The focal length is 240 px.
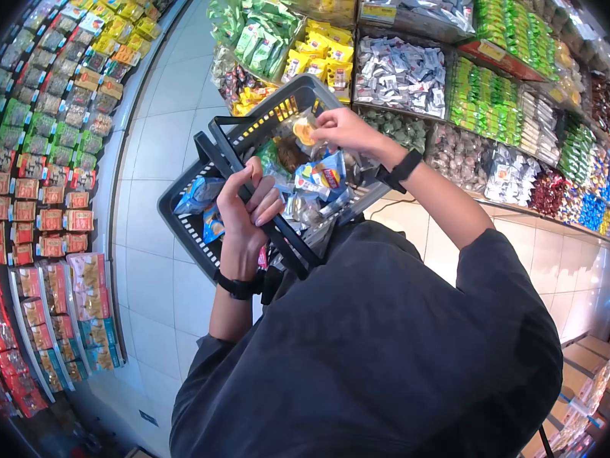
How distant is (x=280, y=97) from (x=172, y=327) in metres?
1.88

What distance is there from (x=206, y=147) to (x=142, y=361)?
2.36 meters

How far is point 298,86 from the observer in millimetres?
456

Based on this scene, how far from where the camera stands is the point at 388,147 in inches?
13.47

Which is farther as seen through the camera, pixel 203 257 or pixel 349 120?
pixel 203 257

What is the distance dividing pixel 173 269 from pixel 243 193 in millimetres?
1576

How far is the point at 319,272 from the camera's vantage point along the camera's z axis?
1.210 ft

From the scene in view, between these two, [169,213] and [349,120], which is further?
[169,213]

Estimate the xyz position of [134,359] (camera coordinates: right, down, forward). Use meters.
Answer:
(-1.664, 1.269, 1.564)

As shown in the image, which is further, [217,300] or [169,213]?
[169,213]

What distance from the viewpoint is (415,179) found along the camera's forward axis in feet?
1.12

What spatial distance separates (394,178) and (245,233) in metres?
0.27

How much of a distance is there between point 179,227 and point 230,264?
0.864 feet

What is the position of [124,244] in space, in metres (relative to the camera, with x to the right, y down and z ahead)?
(-1.568, 0.132, 1.592)

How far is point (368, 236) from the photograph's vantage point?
43.3 cm

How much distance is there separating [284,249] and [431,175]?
259 mm

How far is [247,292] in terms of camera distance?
14.64 inches

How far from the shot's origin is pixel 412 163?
33.4 cm

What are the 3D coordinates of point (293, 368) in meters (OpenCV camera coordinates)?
(-0.012, 0.142, 0.209)

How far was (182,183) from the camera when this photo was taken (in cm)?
50.3

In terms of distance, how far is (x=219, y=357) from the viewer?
0.30 meters
